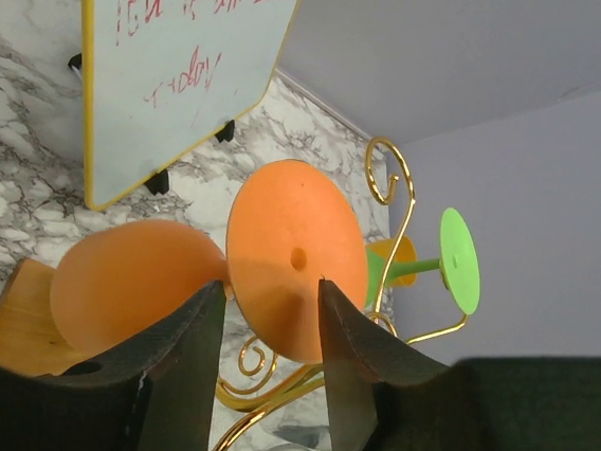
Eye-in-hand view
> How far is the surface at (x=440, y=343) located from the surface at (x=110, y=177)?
~789 mm
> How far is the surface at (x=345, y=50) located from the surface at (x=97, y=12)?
~518 mm
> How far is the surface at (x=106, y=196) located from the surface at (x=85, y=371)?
~387 mm
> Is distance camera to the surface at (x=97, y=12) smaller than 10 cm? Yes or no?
No.
